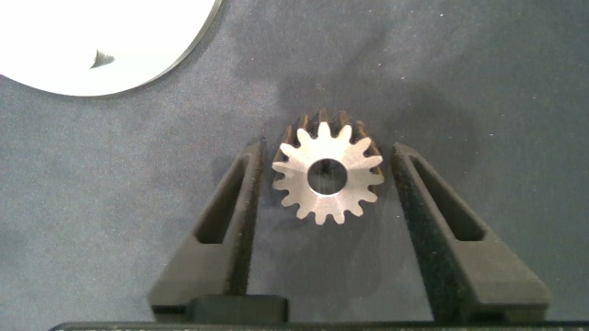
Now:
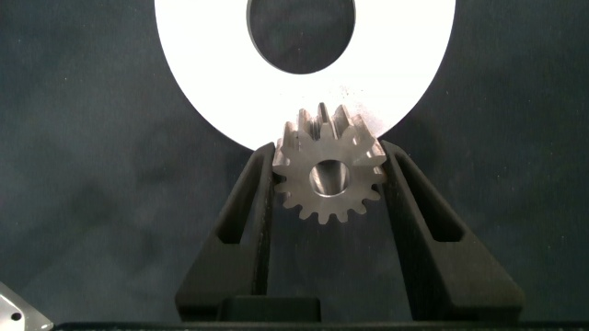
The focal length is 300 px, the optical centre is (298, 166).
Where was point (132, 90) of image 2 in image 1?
out of view
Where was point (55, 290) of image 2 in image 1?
out of view
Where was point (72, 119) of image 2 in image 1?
out of view
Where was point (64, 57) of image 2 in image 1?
out of view
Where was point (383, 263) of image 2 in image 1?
[267, 210]
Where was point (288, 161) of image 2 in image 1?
moved
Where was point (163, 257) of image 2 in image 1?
[31, 248]
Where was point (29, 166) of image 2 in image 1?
out of view
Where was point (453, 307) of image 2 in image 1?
on the gripper
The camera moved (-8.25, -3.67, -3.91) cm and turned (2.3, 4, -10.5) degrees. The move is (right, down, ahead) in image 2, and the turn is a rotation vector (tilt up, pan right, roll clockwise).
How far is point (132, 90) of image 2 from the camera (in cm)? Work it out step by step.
In image 1: out of view, so can't triangulate
Estimated depth ~ 16.2 cm
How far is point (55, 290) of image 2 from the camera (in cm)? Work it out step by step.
In image 1: out of view, so can't triangulate
Estimated depth ~ 21.4 cm
